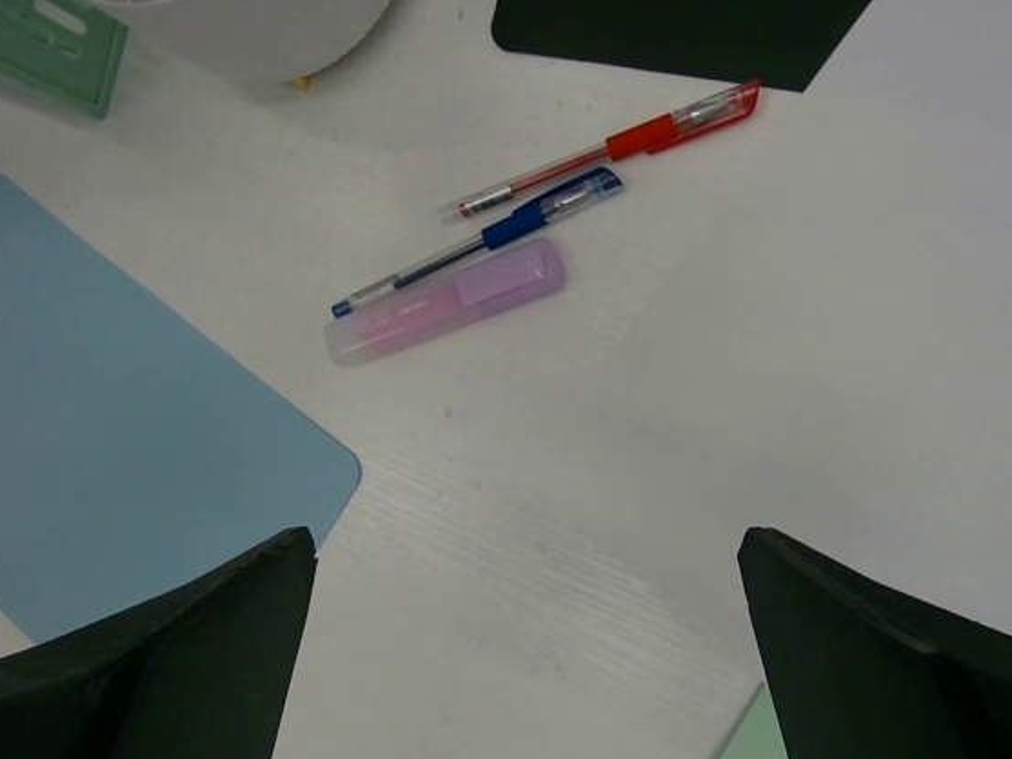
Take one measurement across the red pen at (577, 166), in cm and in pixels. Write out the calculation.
True span ~ 14.6 cm
Edge pixels: (443, 219), (757, 96)
Apparent span = sqrt((757 - 443)**2 + (219 - 96)**2) = 337 px
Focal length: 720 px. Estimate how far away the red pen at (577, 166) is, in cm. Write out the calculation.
Distance from the camera = focal length * true span / apparent span = 720 * 14.6 / 337 = 31.2 cm
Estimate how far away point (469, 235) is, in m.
0.333
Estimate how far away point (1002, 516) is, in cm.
27.7
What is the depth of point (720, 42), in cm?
29.8
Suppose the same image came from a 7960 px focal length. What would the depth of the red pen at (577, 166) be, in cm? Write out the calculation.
Distance from the camera = focal length * true span / apparent span = 7960 * 14.6 / 337 = 344.9 cm
